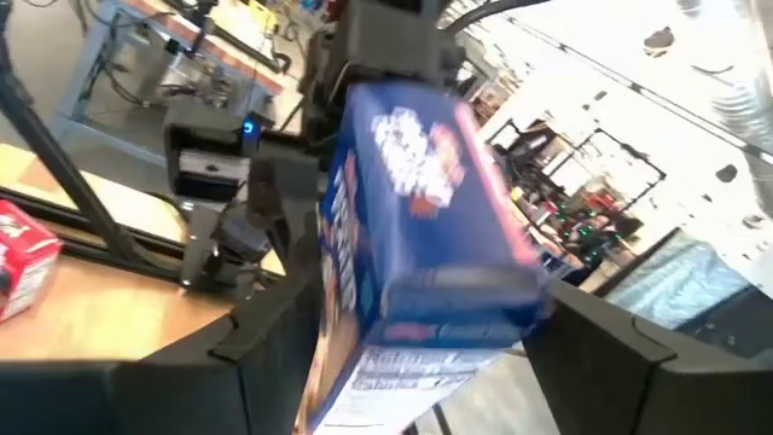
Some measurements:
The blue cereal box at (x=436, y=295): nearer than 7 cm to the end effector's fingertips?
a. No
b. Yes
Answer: b. Yes
